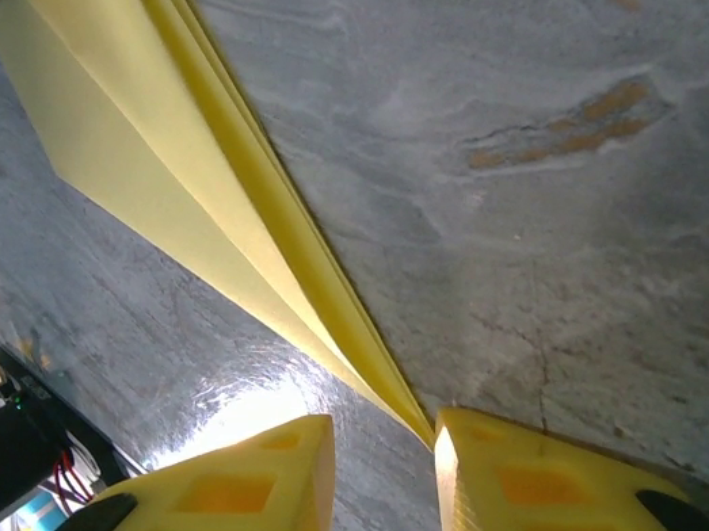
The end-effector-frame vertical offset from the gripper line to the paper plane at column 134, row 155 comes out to 0.035 m up.
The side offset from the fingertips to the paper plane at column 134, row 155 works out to 0.060 m to the left.
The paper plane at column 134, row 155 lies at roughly 0.127 m from the camera.
